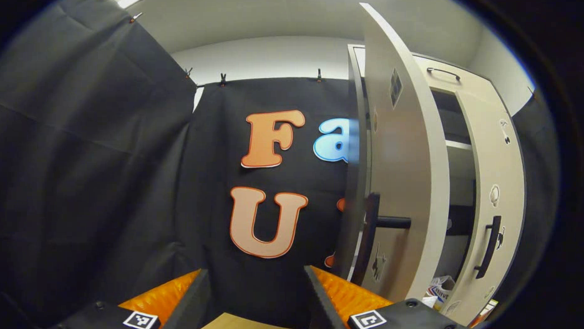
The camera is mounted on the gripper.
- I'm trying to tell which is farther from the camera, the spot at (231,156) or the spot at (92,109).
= spot at (231,156)
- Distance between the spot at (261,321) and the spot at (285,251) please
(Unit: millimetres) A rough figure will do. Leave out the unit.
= 436
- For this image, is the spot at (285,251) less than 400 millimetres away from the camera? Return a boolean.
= False
